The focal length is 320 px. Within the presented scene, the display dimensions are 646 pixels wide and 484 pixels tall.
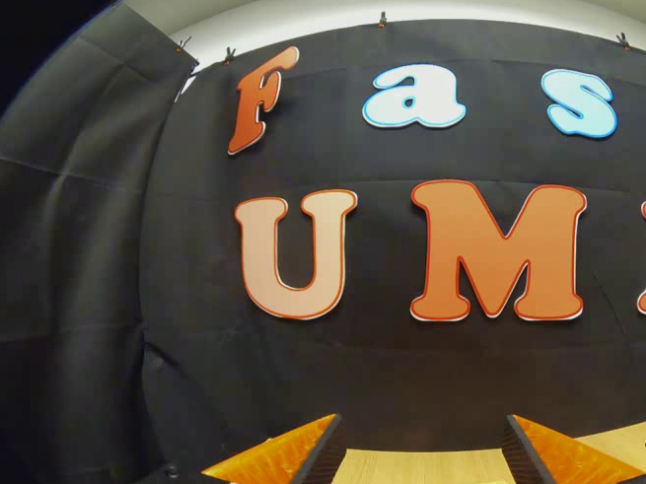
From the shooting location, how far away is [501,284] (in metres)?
0.535

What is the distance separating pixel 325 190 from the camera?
0.720m

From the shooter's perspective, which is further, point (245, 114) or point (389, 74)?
point (245, 114)

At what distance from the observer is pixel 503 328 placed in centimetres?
54.1

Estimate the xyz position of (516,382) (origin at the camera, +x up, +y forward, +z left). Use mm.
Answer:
(-340, 511, -395)

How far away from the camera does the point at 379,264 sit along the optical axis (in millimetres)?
651

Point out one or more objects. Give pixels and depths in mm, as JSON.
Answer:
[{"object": "black cloth wall", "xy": [425, 367], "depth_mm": 594}, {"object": "wooden table", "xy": [395, 470], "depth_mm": 499}]

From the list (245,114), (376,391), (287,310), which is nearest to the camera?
(376,391)

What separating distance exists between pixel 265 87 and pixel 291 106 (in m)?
0.163

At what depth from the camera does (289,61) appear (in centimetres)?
85.8

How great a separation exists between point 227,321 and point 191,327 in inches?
4.13

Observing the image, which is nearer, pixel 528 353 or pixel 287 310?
pixel 528 353

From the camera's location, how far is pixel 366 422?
24.54 inches

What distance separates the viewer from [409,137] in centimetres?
67.1

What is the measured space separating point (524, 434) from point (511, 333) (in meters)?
0.543

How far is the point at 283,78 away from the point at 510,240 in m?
0.815

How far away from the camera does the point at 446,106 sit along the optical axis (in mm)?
655

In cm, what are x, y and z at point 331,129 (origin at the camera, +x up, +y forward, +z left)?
(31.8, 75.1, -0.4)
